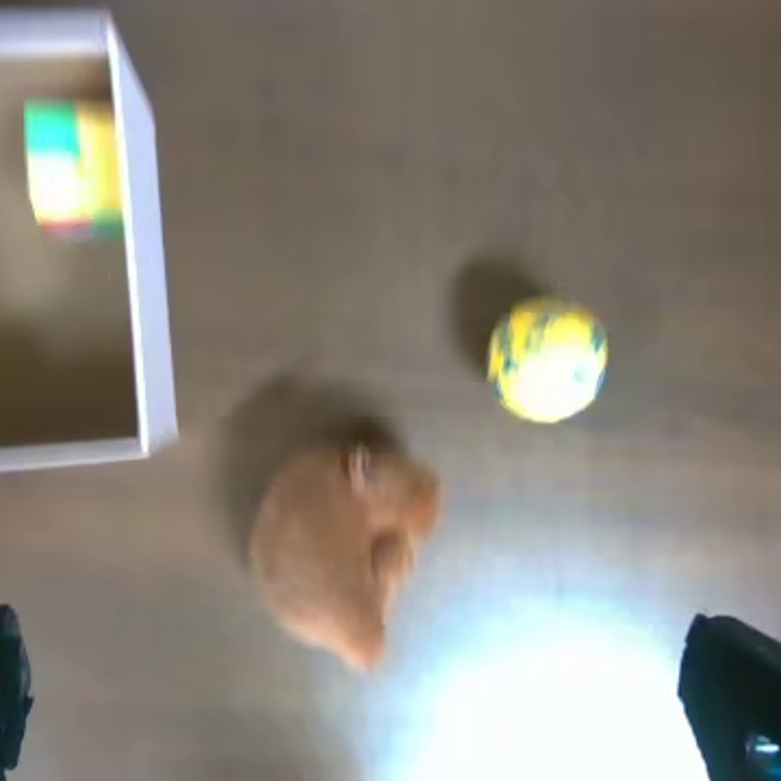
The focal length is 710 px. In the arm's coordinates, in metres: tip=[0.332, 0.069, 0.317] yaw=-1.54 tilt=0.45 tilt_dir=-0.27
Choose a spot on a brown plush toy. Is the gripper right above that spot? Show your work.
Brown plush toy: pixel (350, 508)
Spot straight below the gripper: (287, 444)
Gap right in the image ≈ 0.030 m
Gap up in the image ≈ -0.028 m
Image right, in the arm's axes = (cos(yaw), sin(yaw)) = (cos(-1.54), sin(-1.54)) = (0.031, -1.000)
Image up, in the arm's axes = (-sin(yaw), cos(yaw)) = (1.000, 0.031)
Move = gap right × image right + gap up × image up = 0.030 × (0.031, -1.000) + (-0.028) × (1.000, 0.031) = (-0.027, -0.031) m
New position = tip + move = (0.332, 0.069) + (-0.027, -0.031) = (0.305, 0.038) m
Length of the move = √((-0.027)² + (-0.031)²) = 0.041 m
Lined up (within 0.02 m)? 0.041 ≥ 0.02, so no
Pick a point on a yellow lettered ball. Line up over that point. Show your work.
Yellow lettered ball: pixel (547, 356)
Spot straight below the gripper: (287, 444)
Gap right in the image ≈ 0.137 m
Gap up in the image ≈ 0.052 m
Image right, in the arm's axes = (cos(yaw), sin(yaw)) = (cos(-1.54), sin(-1.54)) = (0.031, -1.000)
Image up, in the arm's axes = (-sin(yaw), cos(yaw)) = (1.000, 0.031)
Move = gap right × image right + gap up × image up = 0.137 × (0.031, -1.000) + 0.052 × (1.000, 0.031) = (0.056, -0.135) m
New position = tip + move = (0.332, 0.069) + (0.056, -0.135) = (0.388, -0.066) m
Length of the move = √(0.056² + (-0.135)²) = 0.146 m
Already lined up (within 0.02 m)? 0.146 ≥ 0.02, so no
